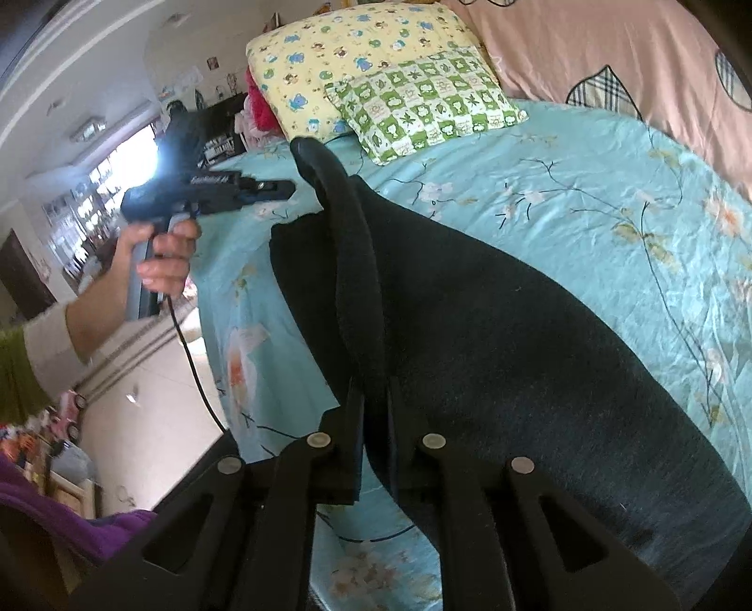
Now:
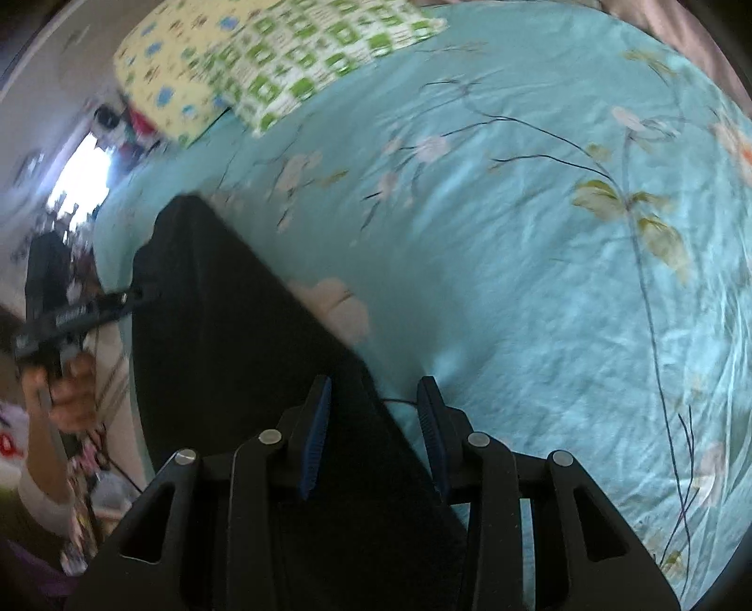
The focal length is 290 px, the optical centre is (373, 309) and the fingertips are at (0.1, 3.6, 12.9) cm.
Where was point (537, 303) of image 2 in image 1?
[602, 271]
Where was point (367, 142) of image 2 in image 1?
[489, 186]
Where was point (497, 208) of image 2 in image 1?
[575, 230]
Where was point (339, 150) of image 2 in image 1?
[467, 186]
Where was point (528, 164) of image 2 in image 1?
[589, 213]
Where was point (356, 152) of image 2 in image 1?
[481, 190]
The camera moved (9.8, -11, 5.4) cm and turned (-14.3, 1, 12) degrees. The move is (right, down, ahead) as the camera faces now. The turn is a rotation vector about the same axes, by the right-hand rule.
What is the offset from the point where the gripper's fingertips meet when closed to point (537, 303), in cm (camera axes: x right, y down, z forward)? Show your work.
Same point in image 1: (602, 271)
Lens distortion: too large to triangulate
Depth ≈ 11.3 cm
Right of the camera ≈ 7.2 cm
Down from the camera ≈ -0.3 cm
From the fingertips = (right, down, depth) - fingertips = (7.2, -0.3, 11.3) - (0.1, 3.6, 12.9) = (7.1, -3.9, -1.6) cm
Between the fingers? no
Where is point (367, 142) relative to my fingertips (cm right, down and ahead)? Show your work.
Same point in image 1: (489, 186)
Lens distortion: too large to triangulate
Depth ≈ 20.7 cm
Right of the camera ≈ -0.5 cm
Down from the camera ≈ -13.6 cm
From the fingertips = (right, down, depth) - fingertips = (-0.5, -13.6, 20.7) - (0.1, 3.6, 12.9) = (-0.6, -17.2, 7.8) cm
Between the fingers? no
